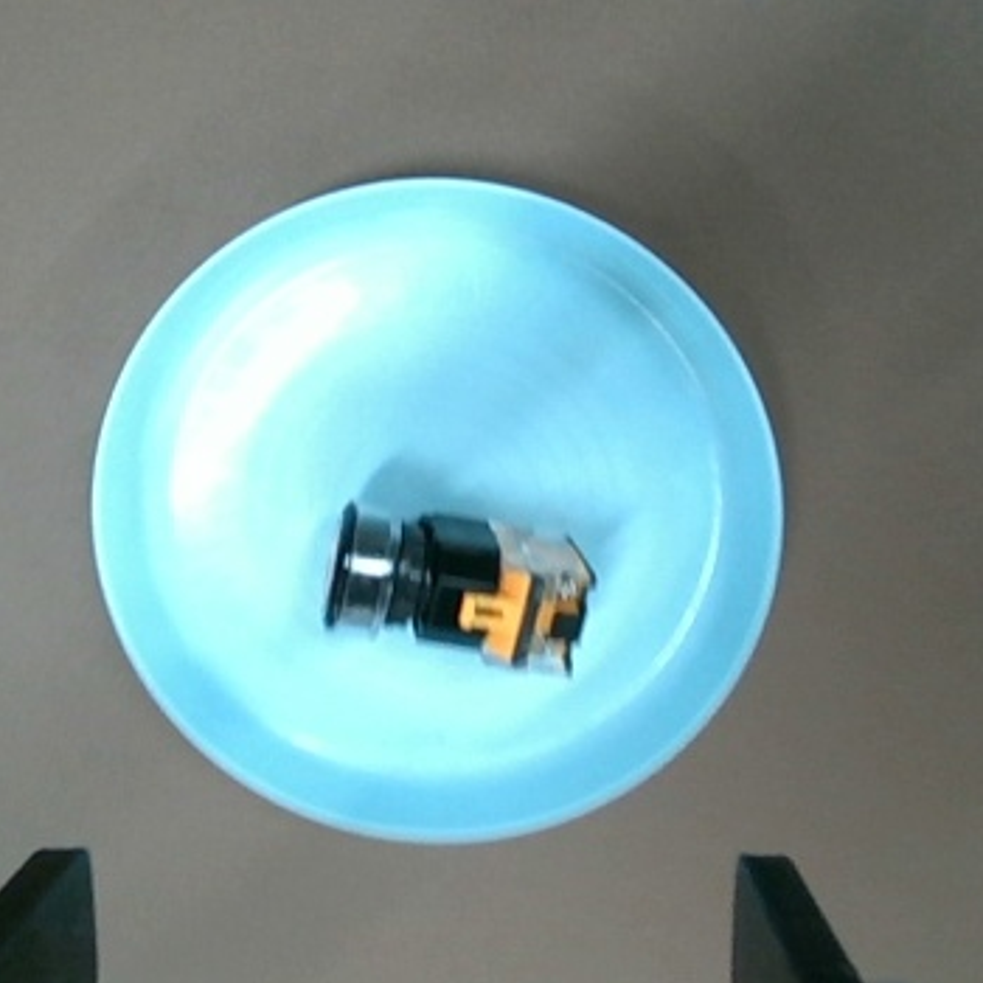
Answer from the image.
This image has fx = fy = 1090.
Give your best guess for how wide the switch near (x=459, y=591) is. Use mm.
34 millimetres
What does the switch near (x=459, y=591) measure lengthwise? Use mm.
65 millimetres
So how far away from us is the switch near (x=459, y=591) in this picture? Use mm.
275 millimetres
